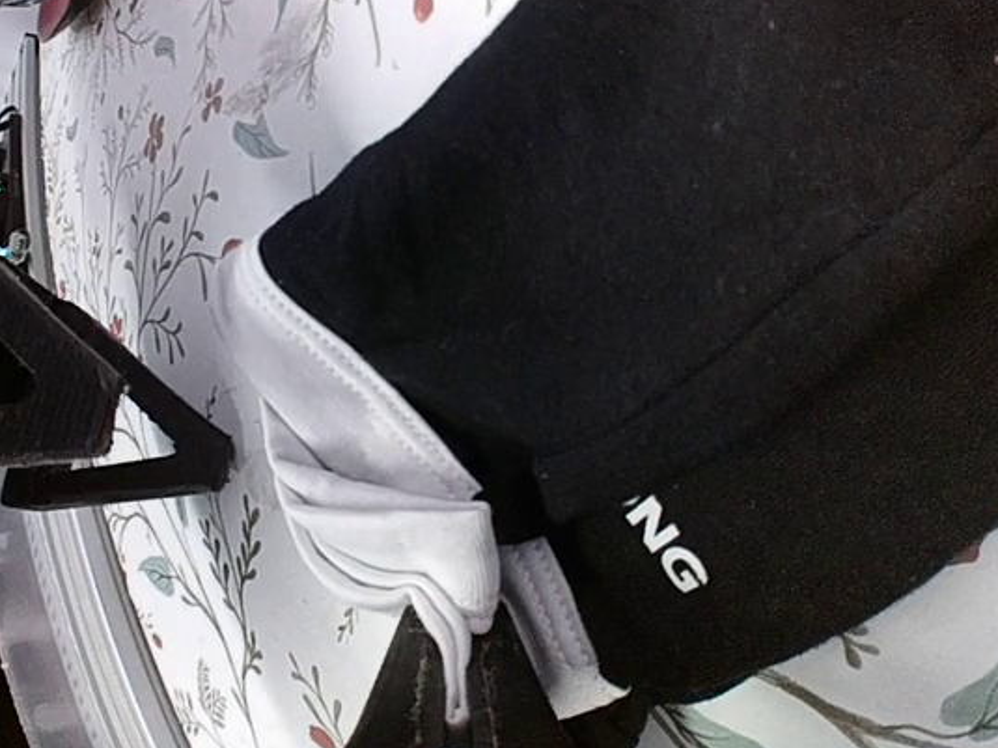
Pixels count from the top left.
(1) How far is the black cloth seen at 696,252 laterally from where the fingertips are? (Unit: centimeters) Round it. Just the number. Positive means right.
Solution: 3
